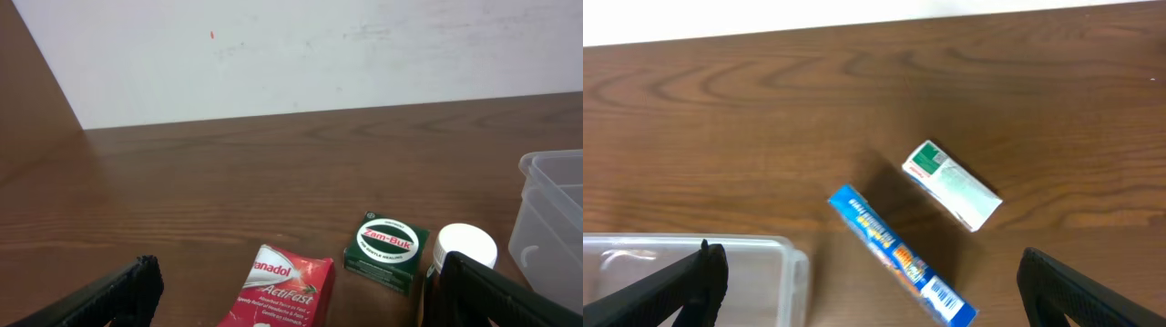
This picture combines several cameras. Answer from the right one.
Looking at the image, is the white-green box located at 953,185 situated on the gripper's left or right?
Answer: It's right for the white-green box located at 953,185.
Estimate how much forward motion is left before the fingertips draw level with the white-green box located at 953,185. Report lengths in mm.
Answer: Looks like 247 mm.
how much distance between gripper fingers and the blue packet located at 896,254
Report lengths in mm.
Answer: 186 mm from the fingertips.
